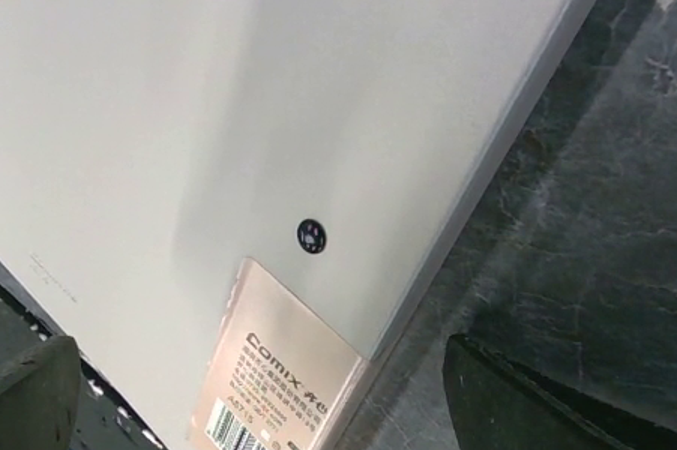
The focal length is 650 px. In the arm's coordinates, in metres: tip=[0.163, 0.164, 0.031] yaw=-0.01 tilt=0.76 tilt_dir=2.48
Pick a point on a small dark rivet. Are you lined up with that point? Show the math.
Small dark rivet: at (311, 234)
Spot straight below the gripper: (291, 326)
Error right in the picture ≈ 0.005 m
Error up in the picture ≈ 0.025 m
Picture right, in the arm's axes = (cos(yaw), sin(yaw)) = (cos(-0.01), sin(-0.01)) = (1.000, -0.010)
Picture up, in the arm's axes = (-sin(yaw), cos(yaw)) = (0.010, 1.000)
Move = error right × picture right + error up × picture up = 0.005 × (1.000, -0.010) + 0.025 × (0.010, 1.000) = (0.005, 0.025) m
Goal = tip + move = (0.163, 0.164) + (0.005, 0.025) = (0.168, 0.189) m
Distance to move = √(0.005² + 0.025²) = 0.025 m
Lined up (within 0.02 m)? 0.025 ≥ 0.02, so no
